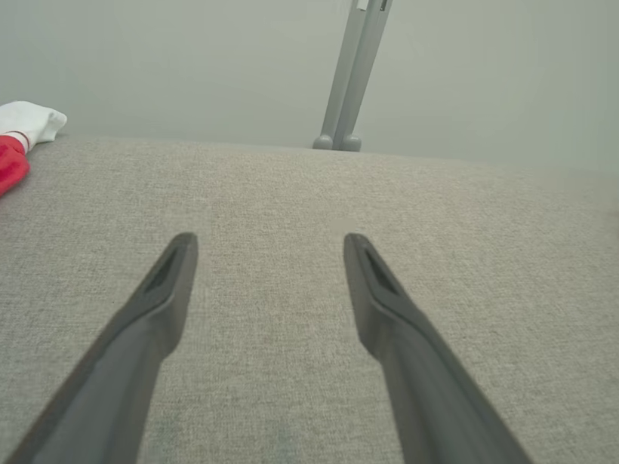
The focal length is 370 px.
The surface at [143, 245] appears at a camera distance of 21cm.
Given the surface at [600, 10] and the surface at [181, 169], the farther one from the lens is the surface at [600, 10].
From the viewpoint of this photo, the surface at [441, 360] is 7cm away.
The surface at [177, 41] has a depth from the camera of 52cm.
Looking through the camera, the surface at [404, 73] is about 68cm away.
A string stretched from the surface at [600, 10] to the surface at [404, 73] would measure 37cm.
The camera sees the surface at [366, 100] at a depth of 70cm.
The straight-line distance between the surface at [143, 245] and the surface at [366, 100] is 59cm.
